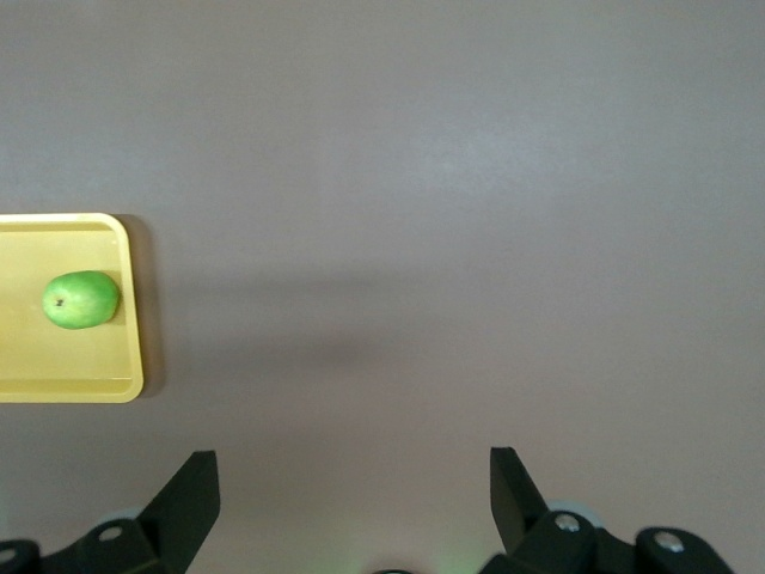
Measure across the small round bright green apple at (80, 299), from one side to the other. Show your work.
Physical span ≈ 7.3 cm
Opposite edges: (80, 272), (80, 328)
Span in pixels = 328 - 272 = 56 px
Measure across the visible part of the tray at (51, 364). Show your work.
Physical span ≈ 26.3 cm
Opposite edges: (71, 214), (71, 402)
Span in pixels = 402 - 214 = 188 px
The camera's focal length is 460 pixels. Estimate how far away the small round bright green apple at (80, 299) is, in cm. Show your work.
Distance = focal length × physical span / span in pixels = 460 × 7.3 / 56 = 60.0 cm
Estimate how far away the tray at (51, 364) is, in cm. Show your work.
Distance = focal length × physical span / span in pixels = 460 × 26.3 / 188 = 64.4 cm
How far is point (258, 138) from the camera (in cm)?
59.9
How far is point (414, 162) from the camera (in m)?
0.594
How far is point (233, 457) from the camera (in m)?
0.681
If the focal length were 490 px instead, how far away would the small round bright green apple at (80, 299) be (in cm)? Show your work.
Distance = focal length × physical span / span in pixels = 490 × 7.3 / 56 = 63.9 cm
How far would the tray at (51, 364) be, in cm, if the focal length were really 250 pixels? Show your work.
Distance = focal length × physical span / span in pixels = 250 × 26.3 / 188 = 35.0 cm
